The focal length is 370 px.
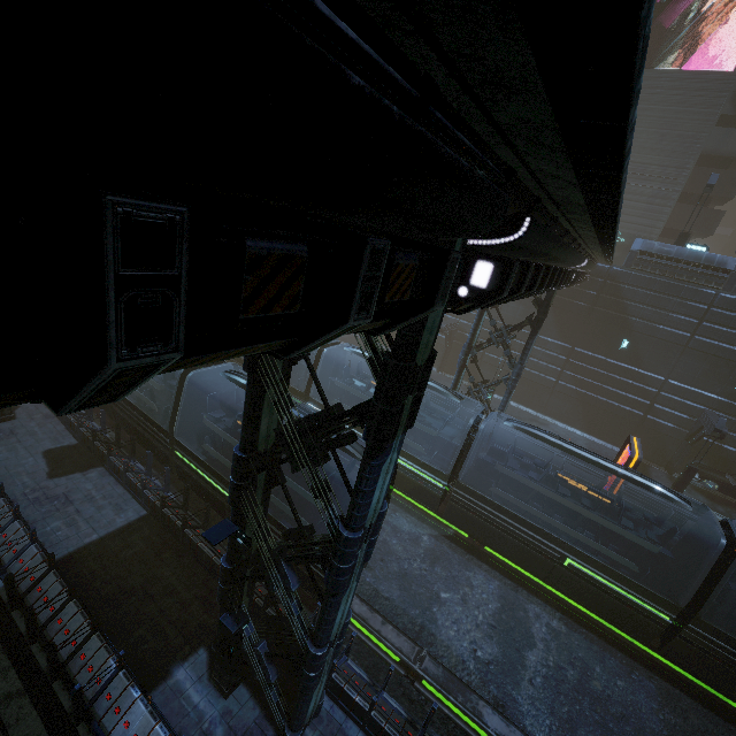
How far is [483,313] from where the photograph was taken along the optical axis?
58.0 feet

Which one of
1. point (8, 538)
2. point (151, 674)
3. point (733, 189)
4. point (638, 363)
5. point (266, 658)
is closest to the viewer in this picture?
point (266, 658)

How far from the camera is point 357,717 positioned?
8.98 metres

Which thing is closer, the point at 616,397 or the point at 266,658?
the point at 266,658

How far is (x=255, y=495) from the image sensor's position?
772cm

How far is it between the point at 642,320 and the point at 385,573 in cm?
2377

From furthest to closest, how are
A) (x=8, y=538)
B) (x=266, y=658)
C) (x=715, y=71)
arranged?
(x=715, y=71)
(x=8, y=538)
(x=266, y=658)

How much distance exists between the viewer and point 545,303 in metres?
15.8

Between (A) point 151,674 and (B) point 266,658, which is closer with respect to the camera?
(B) point 266,658

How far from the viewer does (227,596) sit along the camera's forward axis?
330 inches

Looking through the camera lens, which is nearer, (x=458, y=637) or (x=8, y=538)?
(x=8, y=538)

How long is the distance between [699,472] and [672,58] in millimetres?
48932

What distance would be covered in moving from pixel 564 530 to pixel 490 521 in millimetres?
2651

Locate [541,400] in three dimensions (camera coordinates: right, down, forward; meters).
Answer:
(13.98, 2.65, 29.73)

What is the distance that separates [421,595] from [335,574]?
9.63 meters

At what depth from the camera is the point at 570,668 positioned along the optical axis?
1262cm

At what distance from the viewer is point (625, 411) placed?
26.6 metres

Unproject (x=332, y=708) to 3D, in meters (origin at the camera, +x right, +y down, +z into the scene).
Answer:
(-0.88, 8.53, 9.20)

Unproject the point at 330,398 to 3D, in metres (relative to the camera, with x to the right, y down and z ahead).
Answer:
(-2.13, 1.73, 20.94)

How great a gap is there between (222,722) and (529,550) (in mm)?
11335

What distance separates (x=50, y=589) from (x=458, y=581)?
1329 centimetres

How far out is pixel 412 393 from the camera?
5.38 m

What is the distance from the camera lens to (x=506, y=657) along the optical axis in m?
12.5
